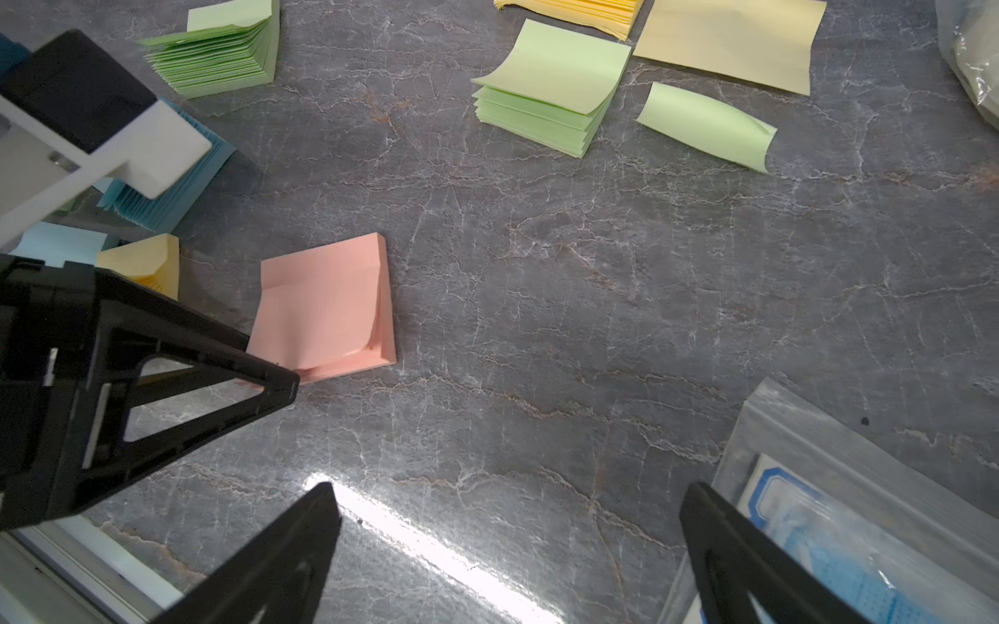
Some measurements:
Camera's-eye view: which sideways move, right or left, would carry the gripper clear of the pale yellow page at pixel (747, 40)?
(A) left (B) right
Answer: A
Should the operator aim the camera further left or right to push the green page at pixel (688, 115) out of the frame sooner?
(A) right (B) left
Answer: B
